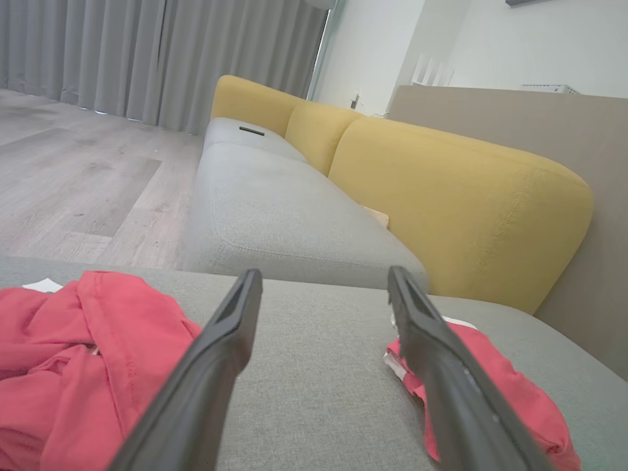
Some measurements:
Which is nearest the camera out of point (480, 196) and point (15, 244)? Use a full sentence. Of point (15, 244) and point (480, 196), the one nearer the lens is point (480, 196).
Point (233, 99): more than 170 cm from the lens or not? Return a boolean. true
For this image, determine the depth of point (133, 252). Tell me briefly. The depth at point (133, 252) is 107.8 cm.
Which is the more faraway one, point (596, 16) or point (521, 316)? Use a full sentence. Comparing point (596, 16) with point (521, 316), the object at greater depth is point (596, 16).
Along the viewing direction, how far away is point (570, 78)? Tell me briefly. The z-distance from the camera to point (570, 78) is 116.7 cm.
I need the actual distance from point (233, 99) to point (133, 252), not the on-screen one. Use a full sentence. The actual distance between point (233, 99) and point (133, 252) is close to 197.4 cm.
